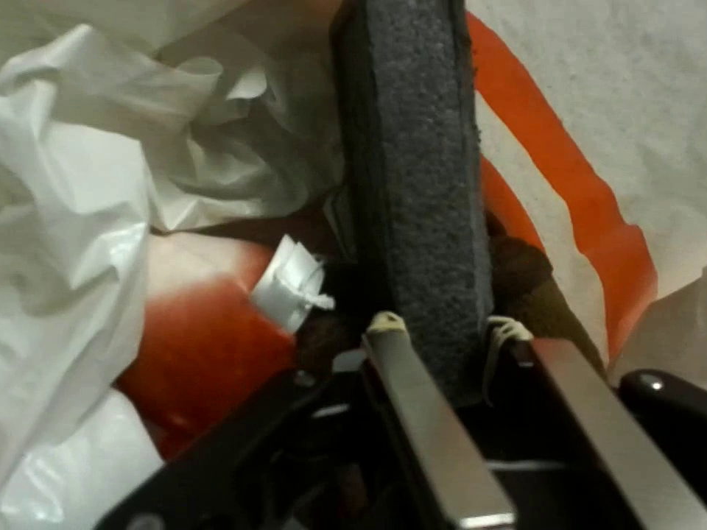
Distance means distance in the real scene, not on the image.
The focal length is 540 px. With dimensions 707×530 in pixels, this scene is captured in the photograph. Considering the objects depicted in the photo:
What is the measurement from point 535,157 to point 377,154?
0.089 meters

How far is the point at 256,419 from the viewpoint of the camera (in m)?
0.101

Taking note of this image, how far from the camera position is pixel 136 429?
152 millimetres

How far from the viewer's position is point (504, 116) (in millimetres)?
202

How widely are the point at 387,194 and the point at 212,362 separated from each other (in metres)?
0.075

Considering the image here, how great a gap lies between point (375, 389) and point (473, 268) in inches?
1.99

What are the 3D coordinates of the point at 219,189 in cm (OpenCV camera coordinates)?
(-4.4, -2.5, 17.6)

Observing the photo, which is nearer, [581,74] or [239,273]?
[239,273]

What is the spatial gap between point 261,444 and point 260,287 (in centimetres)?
7.9

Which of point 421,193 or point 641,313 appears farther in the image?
point 641,313

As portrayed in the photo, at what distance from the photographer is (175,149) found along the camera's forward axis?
16.9 cm

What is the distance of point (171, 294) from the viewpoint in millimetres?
165

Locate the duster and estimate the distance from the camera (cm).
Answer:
(427,161), 14.5 cm

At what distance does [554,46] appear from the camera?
0.202 meters

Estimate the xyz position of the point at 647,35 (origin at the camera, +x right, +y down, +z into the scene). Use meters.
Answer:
(0.109, -0.085, 0.203)

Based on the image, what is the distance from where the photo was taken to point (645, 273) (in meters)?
0.224

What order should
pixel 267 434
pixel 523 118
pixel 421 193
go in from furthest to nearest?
pixel 523 118 → pixel 421 193 → pixel 267 434

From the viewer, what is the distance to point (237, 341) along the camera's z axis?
0.547 ft
